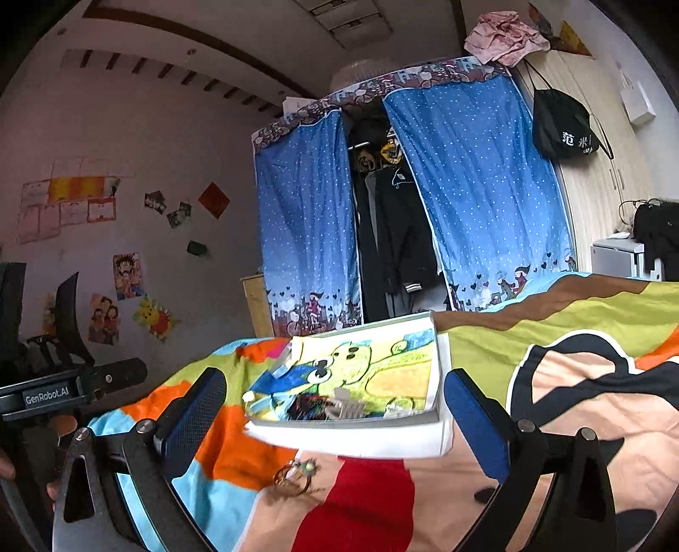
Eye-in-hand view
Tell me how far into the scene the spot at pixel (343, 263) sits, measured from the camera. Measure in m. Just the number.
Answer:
1.27
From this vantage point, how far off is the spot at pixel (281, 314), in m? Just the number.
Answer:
1.52
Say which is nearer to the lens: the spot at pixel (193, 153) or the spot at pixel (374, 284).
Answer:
spot at pixel (374, 284)
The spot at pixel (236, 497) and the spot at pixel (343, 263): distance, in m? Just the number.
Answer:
1.11
